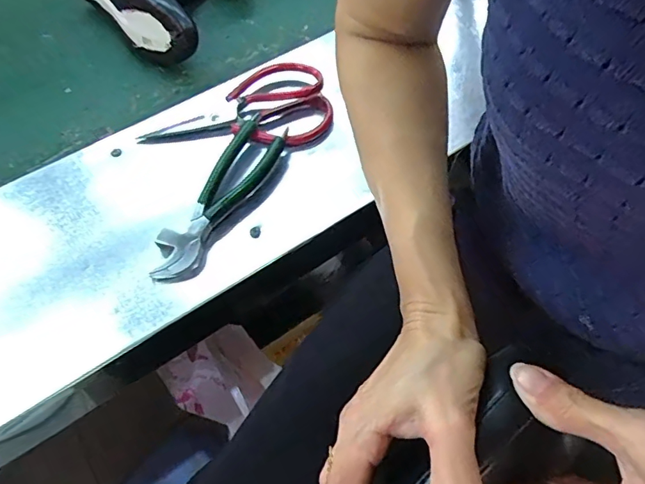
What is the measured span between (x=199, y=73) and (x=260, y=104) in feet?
0.412

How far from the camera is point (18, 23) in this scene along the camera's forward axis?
0.659 meters

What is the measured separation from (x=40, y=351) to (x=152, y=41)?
379mm

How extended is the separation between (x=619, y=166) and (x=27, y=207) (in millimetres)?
486

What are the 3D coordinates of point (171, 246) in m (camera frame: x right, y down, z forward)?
(-0.136, 0.004, 0.434)

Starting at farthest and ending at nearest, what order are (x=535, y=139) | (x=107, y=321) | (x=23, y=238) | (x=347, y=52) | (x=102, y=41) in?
(x=102, y=41) > (x=23, y=238) > (x=107, y=321) > (x=347, y=52) > (x=535, y=139)

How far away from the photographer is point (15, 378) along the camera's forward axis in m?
0.383

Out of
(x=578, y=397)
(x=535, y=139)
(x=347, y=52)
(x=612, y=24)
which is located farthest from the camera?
(x=347, y=52)

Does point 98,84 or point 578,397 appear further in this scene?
point 98,84

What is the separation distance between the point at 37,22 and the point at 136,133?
290 mm

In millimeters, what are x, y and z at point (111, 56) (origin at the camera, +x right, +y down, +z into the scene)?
(-275, -241, 626)

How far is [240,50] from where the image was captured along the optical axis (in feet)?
2.029

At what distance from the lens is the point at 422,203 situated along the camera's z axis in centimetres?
28.1

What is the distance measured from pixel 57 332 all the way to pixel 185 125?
238mm

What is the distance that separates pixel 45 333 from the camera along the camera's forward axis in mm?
400

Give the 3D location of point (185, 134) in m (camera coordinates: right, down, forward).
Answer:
(-0.143, -0.112, 0.505)

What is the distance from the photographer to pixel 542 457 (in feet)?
0.878

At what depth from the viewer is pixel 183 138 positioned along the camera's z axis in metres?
0.505

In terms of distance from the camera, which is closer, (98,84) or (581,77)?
(581,77)

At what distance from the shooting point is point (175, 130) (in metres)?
0.507

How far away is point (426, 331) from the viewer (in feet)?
0.840

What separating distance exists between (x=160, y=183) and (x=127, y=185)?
0.033 metres
